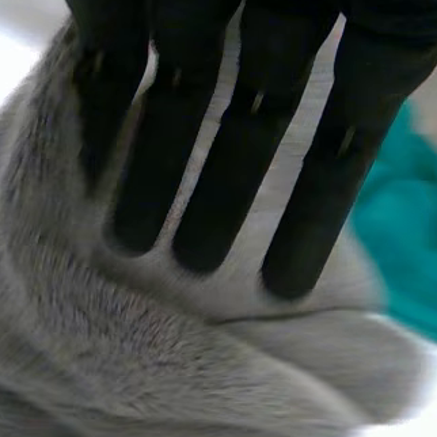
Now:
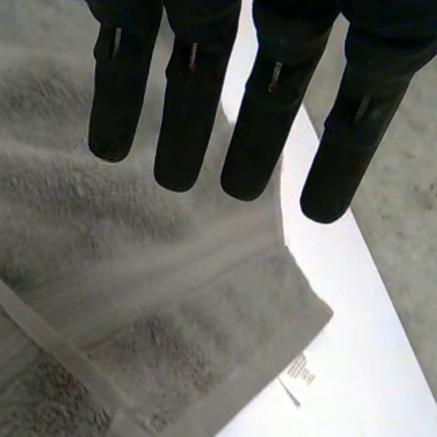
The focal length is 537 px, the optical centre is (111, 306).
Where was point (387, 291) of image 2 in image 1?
out of view
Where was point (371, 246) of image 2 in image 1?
out of view
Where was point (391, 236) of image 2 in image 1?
out of view
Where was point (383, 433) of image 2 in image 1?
out of view
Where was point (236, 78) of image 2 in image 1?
out of view
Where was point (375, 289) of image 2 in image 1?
out of view
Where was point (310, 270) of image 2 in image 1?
out of view
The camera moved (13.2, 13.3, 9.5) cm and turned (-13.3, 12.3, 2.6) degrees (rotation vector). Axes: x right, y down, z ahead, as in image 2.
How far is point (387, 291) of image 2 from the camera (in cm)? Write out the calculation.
In image 1: out of view, so can't triangulate
Depth by eye ≈ 54.2 cm
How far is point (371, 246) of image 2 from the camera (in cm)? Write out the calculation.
In image 1: out of view, so can't triangulate
Depth by eye ≈ 55.1 cm
